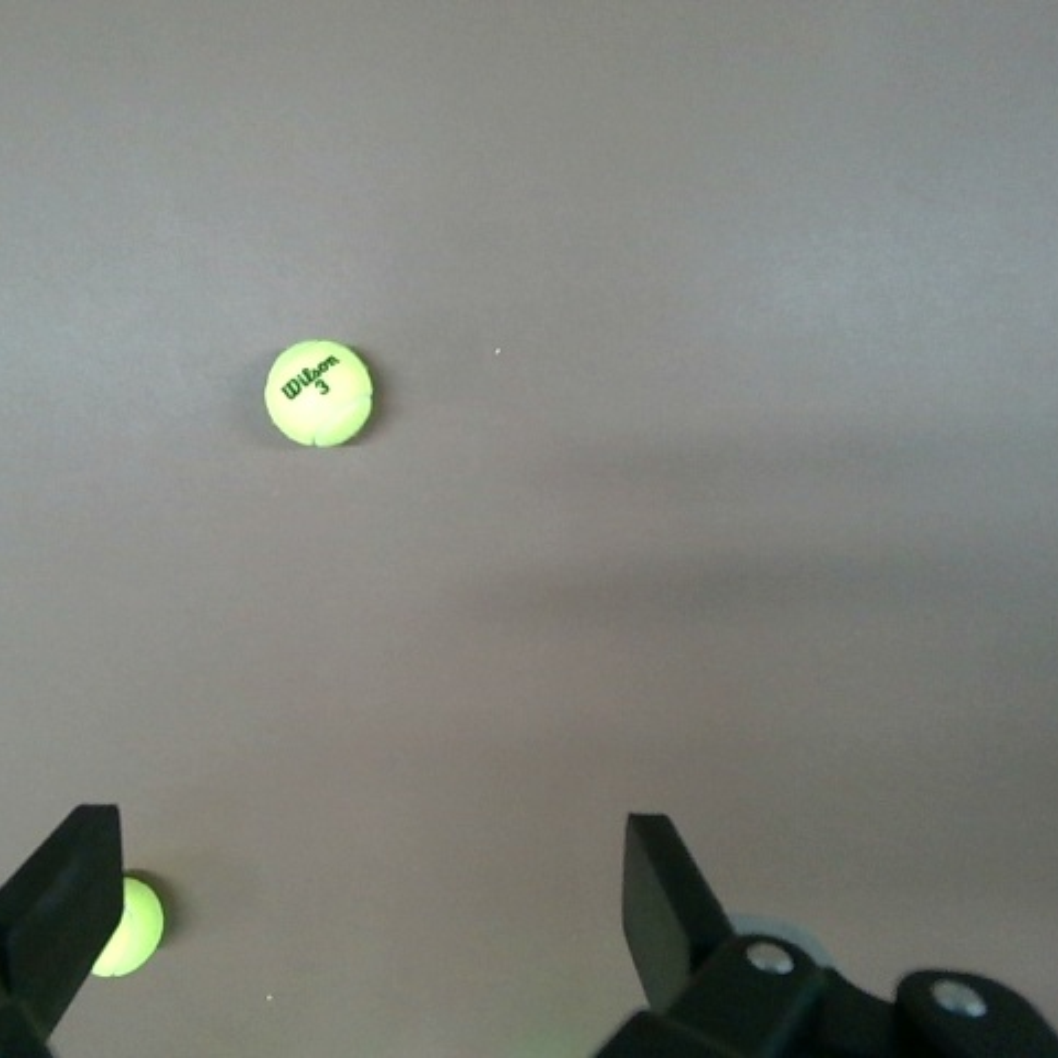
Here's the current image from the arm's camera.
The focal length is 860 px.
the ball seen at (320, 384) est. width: 67 millimeters
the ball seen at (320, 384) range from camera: 534 millimeters
